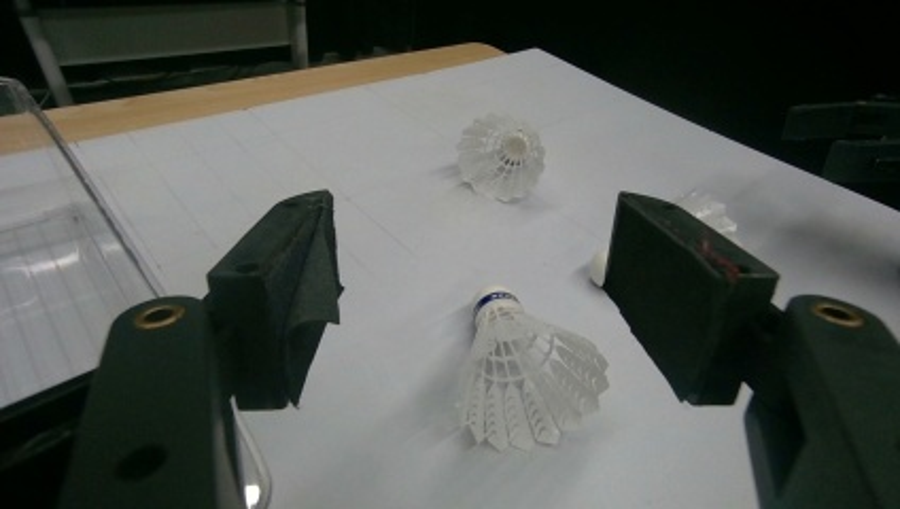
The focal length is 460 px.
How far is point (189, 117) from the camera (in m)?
0.40
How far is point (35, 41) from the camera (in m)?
1.17
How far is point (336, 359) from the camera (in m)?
0.22
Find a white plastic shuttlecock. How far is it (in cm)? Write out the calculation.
Location: (502, 151)
Endpoints: (459, 142), (541, 171)
Apparent size = √((541 - 459)² + (171 - 142)²) = 87 px
Physical size ≈ 6.3 cm
Distance from the camera = focal length · physical size / apparent size = 460 · 6.3 / 87 = 33.3 cm
